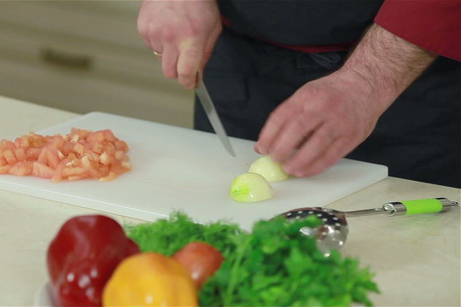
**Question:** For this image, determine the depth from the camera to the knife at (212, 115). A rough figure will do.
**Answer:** Looks like 1.6m.

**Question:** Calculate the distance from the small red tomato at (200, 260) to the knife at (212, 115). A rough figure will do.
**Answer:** Straight line: 0.5m.

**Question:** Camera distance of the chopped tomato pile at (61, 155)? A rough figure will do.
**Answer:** It's about 1.5m away.

